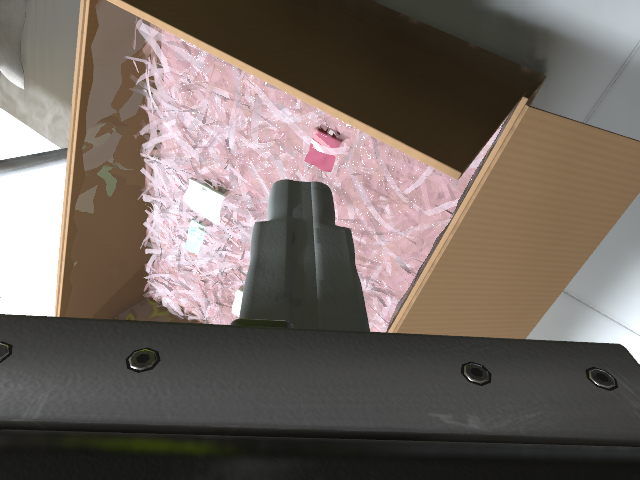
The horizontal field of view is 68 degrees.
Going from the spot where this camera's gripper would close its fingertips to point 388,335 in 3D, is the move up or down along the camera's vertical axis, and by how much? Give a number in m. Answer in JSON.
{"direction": "down", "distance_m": 0.028}

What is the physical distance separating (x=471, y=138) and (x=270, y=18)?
16.6 centimetres

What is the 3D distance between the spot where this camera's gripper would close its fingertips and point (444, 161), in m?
0.077

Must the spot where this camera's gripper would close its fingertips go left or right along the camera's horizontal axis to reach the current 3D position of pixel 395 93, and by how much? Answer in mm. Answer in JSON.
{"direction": "right", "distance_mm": 50}

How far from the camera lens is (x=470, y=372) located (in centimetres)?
7.3

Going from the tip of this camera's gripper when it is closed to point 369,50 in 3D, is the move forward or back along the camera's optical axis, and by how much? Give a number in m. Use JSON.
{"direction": "forward", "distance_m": 0.170}

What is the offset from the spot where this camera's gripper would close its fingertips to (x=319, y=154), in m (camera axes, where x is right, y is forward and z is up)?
(0.006, 0.452, 0.100)

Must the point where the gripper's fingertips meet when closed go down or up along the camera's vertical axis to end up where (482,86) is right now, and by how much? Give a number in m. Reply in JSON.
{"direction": "up", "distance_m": 0.103}

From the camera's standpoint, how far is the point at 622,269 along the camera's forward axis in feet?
2.857

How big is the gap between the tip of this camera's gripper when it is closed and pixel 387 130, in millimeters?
74

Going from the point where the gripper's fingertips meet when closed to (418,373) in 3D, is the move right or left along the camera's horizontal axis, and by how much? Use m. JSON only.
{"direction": "right", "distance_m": 0.022}

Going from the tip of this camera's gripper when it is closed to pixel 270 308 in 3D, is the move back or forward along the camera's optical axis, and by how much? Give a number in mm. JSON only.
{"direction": "back", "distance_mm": 63}

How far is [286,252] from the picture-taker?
11.9 cm

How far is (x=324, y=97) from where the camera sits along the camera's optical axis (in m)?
0.223

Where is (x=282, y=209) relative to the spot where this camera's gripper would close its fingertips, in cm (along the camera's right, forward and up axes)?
(-0.4, -2.4, -0.3)

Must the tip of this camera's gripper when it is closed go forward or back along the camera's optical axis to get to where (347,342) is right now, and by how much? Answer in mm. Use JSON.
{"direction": "back", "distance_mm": 87}

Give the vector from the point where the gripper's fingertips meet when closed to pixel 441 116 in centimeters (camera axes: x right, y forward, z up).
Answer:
(7.3, 9.4, 5.6)

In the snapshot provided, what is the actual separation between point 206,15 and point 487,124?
17.5 centimetres

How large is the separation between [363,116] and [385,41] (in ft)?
0.622

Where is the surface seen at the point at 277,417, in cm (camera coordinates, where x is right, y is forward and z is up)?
(-0.6, 6.3, -2.4)
